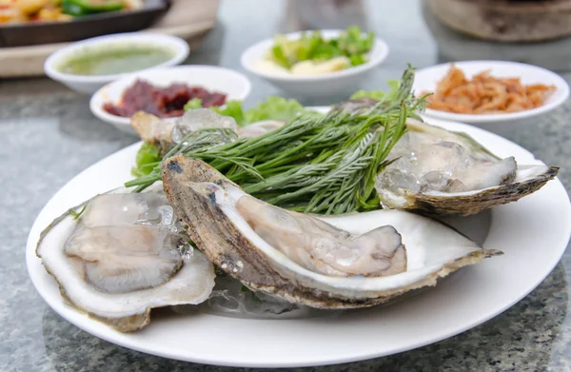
Between the green herb bunch seen at (311,156) and the red seafood side dish seen at (162,100), which is further from where the shot was taken? Answer: the red seafood side dish
How long is the white sauce bowl seen at (164,80) from one end to the other? Answer: 109 millimetres
How big is the green herb bunch seen at (311,156) along its longest side? Answer: 133 millimetres
depth of the white sauce bowl seen at (164,80) Answer: 696 millimetres
Tell me the distance from the viewpoint to the oyster seen at (311,244). Answer: 375 millimetres
